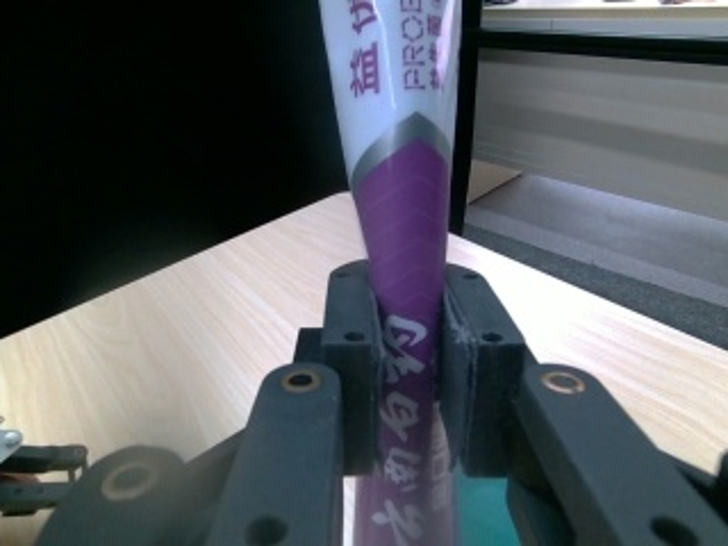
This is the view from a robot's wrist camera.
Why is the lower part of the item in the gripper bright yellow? It isn't yellow, the lower part is purple.
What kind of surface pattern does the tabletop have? Light wood grain
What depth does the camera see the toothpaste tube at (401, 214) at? Depth: 84 mm.
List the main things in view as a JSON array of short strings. ["purple and white tube", "dark gripper jaws", "light wood tabletop", "black panel", "teal object", "grey floor"]
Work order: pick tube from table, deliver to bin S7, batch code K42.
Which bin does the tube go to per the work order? Bin S7
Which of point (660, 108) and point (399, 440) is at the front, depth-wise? It looks like point (399, 440) is nearer.
